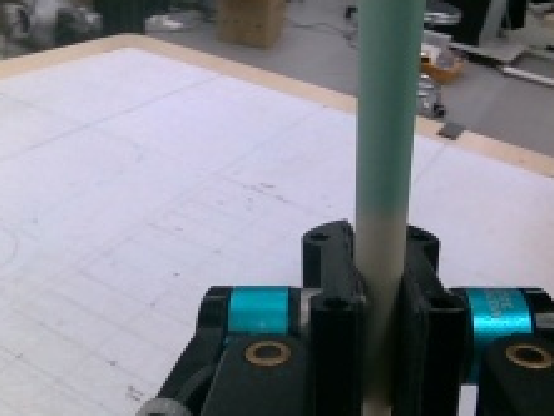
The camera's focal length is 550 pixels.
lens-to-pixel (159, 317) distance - 10.8 in
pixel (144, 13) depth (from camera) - 56.4 in
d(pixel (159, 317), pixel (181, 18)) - 128.9 in
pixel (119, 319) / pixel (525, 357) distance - 9.1 in
